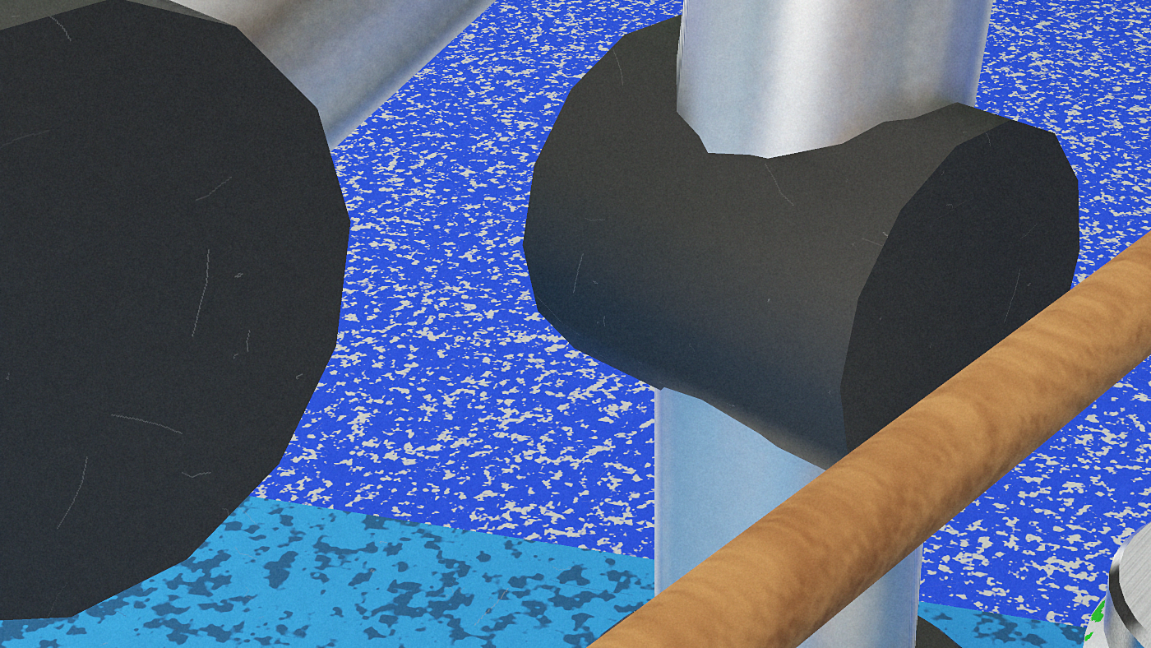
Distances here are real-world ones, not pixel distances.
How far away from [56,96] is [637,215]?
22.2 centimetres

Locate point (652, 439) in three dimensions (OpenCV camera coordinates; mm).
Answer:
(81, 122, 2104)

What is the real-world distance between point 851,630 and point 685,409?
75 mm

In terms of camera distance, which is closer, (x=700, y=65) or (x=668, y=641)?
(x=668, y=641)

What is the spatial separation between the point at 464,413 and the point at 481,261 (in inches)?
14.23

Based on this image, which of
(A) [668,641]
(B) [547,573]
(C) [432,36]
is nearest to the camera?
(A) [668,641]

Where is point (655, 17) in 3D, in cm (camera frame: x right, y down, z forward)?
(13.0, -49.8, 323.0)

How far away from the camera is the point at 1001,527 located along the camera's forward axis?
6.398 ft

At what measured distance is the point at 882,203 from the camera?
433mm

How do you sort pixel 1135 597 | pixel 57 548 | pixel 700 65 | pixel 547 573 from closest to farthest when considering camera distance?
1. pixel 57 548
2. pixel 1135 597
3. pixel 700 65
4. pixel 547 573

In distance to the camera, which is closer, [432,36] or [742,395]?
[432,36]

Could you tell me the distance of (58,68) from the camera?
266 millimetres

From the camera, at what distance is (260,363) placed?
31.0 cm

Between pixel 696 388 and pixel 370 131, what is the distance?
2399mm

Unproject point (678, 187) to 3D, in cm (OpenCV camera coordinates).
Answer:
(2.4, -3.2, 46.6)

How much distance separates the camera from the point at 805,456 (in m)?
0.48

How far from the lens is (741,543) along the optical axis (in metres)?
0.18

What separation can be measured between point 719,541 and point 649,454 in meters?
1.57

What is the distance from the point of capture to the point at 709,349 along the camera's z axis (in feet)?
1.53

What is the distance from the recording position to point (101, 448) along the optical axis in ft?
0.96

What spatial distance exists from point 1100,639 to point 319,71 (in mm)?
231

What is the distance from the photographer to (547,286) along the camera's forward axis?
0.50 metres
